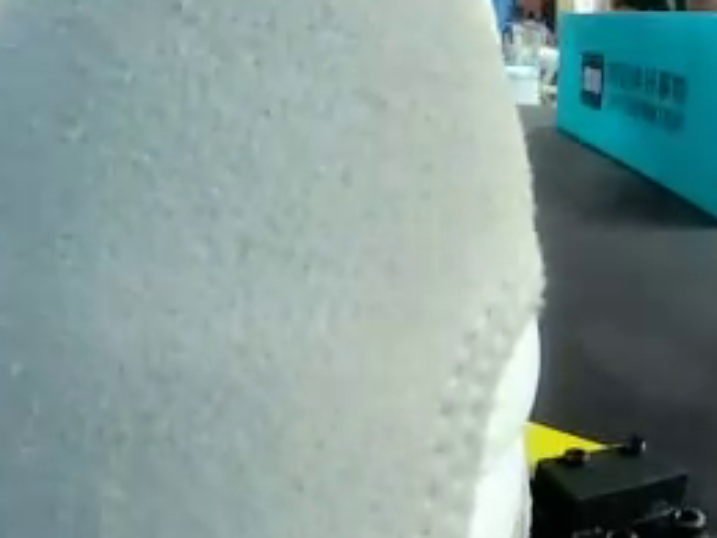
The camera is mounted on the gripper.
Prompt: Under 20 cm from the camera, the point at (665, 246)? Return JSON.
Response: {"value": false}

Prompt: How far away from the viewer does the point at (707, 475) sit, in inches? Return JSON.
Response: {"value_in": 5.7}

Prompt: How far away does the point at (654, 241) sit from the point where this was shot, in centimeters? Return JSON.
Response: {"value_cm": 32.2}

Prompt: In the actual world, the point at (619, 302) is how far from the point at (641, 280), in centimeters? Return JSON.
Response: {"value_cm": 3.3}

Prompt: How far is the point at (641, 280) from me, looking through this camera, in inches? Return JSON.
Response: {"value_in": 10.7}

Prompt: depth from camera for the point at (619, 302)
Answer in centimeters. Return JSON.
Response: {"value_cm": 24.9}

